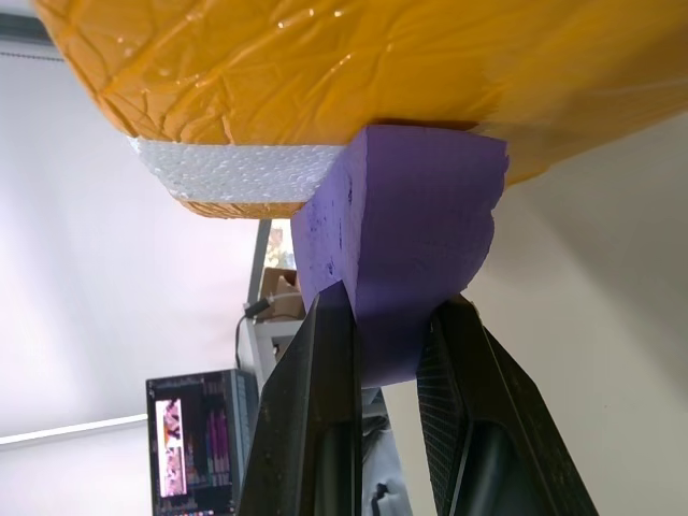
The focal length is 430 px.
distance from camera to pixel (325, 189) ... 0.09 m
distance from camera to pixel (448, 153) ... 0.06 m
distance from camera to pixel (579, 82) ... 0.06 m
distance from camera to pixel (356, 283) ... 0.07 m
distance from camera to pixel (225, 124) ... 0.07 m
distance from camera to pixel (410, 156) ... 0.06 m
